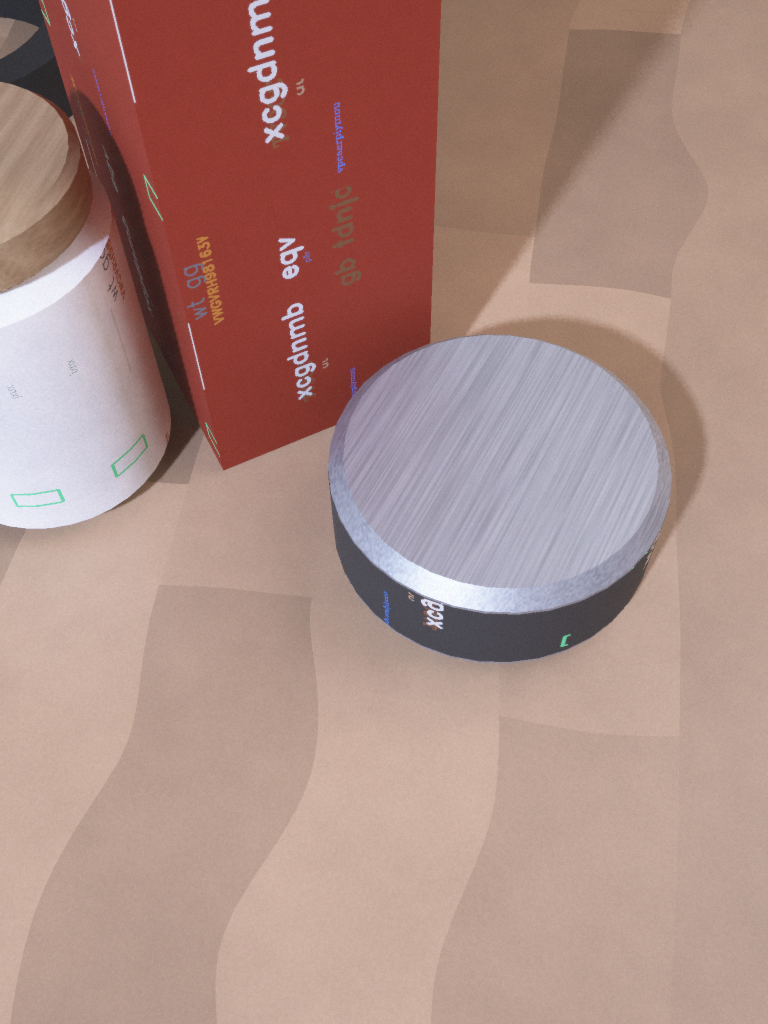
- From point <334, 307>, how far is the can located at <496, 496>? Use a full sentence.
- Taking depth into account, point <334, 307> and the can located at <496, 496> are 6.5 centimetres apart.
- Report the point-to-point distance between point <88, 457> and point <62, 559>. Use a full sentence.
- The direct distance between point <88, 457> and point <62, 559> works out to 3.5 centimetres.
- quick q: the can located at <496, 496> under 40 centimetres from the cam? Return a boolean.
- true
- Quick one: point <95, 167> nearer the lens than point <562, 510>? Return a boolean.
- false
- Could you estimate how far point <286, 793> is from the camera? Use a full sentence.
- Point <286, 793> sits 25.0 centimetres from the camera.
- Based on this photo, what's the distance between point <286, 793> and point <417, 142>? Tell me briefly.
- Straight-line distance, point <286, 793> to point <417, 142>: 15.4 centimetres.
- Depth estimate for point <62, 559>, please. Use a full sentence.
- The camera sees point <62, 559> at a depth of 28.7 centimetres.
